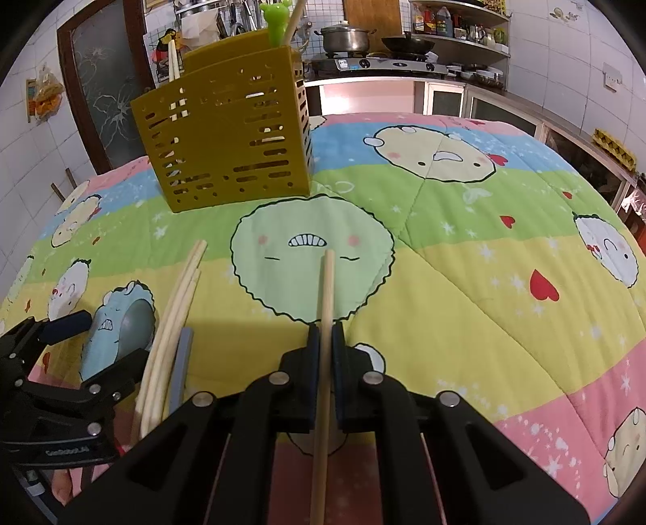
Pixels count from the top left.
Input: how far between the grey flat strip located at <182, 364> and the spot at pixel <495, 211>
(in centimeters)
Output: 24.6 centimeters.
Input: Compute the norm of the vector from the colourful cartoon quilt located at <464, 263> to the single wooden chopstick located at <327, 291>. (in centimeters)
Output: 8.9 centimeters.
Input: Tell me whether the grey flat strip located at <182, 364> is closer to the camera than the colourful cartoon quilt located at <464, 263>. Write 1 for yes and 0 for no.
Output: 1
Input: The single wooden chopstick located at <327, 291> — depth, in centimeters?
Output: 13.6 centimeters.
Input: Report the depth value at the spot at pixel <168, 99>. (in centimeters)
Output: 14.0 centimeters.
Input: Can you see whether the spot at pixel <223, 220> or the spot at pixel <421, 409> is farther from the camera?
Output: The spot at pixel <223, 220>.
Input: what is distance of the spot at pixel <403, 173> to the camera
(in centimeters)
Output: 21.4 centimeters.
